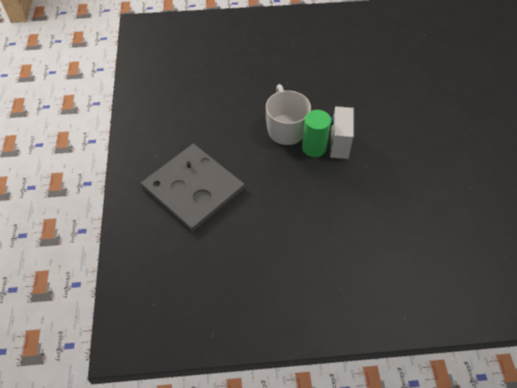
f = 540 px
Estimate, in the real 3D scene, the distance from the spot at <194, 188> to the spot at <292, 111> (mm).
273
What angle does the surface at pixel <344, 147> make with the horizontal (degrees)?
90
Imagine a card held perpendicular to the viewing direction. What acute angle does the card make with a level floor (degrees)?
35
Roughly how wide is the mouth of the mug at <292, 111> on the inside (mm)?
85
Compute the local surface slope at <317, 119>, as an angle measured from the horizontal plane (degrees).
0
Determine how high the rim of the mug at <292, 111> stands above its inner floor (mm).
63
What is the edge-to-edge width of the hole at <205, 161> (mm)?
17
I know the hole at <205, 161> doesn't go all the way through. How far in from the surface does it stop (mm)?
3
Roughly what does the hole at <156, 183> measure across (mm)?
14
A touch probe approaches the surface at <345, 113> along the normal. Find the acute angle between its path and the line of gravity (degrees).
0
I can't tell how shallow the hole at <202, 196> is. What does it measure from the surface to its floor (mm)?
6
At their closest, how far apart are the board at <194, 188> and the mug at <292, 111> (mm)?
122
